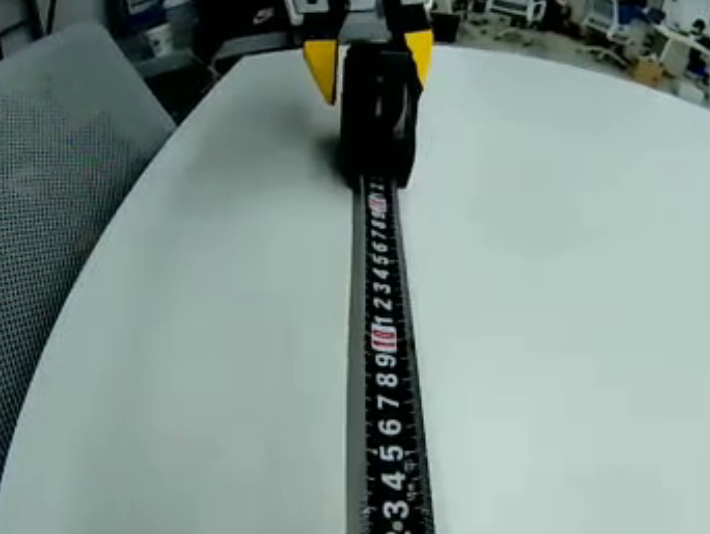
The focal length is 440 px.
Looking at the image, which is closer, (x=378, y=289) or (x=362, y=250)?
(x=378, y=289)

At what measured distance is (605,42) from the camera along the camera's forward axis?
3.65 m

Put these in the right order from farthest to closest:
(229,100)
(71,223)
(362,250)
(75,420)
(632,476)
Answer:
(229,100) > (71,223) > (362,250) > (75,420) > (632,476)

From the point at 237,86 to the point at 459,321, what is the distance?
40.0 centimetres

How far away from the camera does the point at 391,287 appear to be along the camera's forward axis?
0.647 feet

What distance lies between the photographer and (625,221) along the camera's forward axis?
10.13 inches

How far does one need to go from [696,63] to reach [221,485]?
5419 mm

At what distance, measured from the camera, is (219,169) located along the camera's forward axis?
0.30 m

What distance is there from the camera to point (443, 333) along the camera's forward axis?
0.18 m

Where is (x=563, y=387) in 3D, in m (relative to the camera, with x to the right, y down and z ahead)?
(0.087, 0.047, 0.163)

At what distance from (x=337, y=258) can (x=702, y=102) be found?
4.78 m

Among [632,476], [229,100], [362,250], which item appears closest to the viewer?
[632,476]

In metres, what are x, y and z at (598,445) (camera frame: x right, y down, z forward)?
(0.096, 0.066, 0.143)

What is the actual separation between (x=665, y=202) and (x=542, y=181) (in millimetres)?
111

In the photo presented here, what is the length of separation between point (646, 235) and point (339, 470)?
245 millimetres

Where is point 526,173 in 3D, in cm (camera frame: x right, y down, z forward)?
(11.7, -7.2, 29.2)

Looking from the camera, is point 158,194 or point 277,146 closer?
point 158,194

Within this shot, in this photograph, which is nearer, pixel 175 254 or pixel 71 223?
pixel 175 254

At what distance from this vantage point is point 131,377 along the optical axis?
0.17 m

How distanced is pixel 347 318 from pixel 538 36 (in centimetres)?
465.3

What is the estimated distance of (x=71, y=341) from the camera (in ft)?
0.63

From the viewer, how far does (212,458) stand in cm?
14.6

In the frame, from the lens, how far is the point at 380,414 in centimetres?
14.7
